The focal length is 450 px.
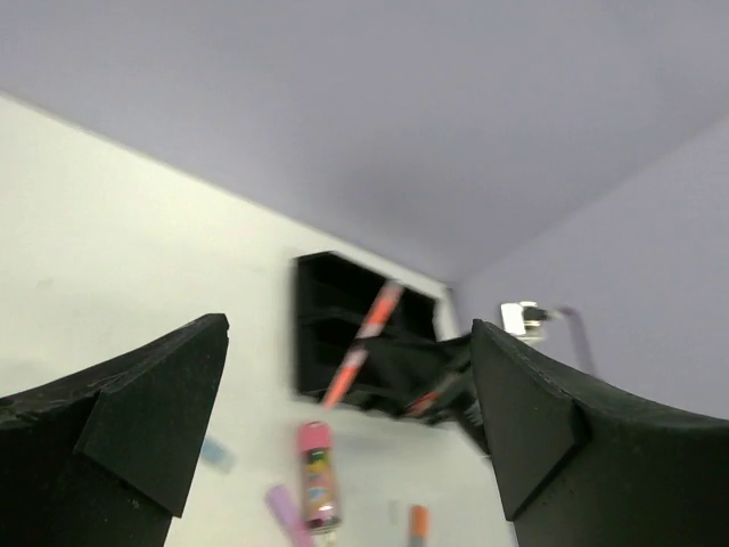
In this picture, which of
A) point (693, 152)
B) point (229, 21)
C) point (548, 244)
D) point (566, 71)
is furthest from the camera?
point (548, 244)

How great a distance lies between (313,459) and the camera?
57.6cm

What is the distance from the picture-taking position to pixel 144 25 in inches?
21.01

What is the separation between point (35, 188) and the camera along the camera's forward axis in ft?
1.782

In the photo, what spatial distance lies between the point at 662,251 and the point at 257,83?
74.7 centimetres

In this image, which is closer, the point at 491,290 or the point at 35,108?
the point at 35,108

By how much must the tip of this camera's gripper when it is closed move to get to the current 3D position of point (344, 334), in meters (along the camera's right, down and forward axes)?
(-0.026, 0.075, 0.572)

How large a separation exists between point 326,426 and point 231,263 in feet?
0.935

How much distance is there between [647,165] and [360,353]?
2.504ft

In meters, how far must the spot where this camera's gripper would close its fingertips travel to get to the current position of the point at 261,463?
0.482

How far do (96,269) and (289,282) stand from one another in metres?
0.295

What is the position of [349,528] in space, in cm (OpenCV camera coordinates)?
(-2.1, 33.7, 59.7)

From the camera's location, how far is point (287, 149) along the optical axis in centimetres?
71.8

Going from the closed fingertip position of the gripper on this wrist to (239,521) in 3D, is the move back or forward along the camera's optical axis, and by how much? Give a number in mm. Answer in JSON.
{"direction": "forward", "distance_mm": 358}

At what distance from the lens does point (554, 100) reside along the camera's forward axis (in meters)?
0.706

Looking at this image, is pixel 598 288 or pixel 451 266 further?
pixel 451 266

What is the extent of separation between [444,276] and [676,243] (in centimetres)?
48.2

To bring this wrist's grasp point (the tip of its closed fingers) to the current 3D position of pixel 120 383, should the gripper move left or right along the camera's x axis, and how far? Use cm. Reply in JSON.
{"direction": "left", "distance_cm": 4.2}

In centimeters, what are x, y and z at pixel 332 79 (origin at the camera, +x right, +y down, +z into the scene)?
(-4.6, -27.8, 62.5)

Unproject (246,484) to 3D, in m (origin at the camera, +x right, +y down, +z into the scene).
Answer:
(-0.142, 0.249, 0.534)

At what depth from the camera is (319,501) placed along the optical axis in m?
0.542

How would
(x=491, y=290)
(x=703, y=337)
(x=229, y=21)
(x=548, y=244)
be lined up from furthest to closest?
(x=491, y=290), (x=548, y=244), (x=703, y=337), (x=229, y=21)

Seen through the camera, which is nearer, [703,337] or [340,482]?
[340,482]

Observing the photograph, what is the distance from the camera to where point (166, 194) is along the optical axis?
2.212 ft

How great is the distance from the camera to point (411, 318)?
0.900 meters

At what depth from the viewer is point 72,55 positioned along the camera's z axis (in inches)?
21.66

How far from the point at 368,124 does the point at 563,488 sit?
2.227ft
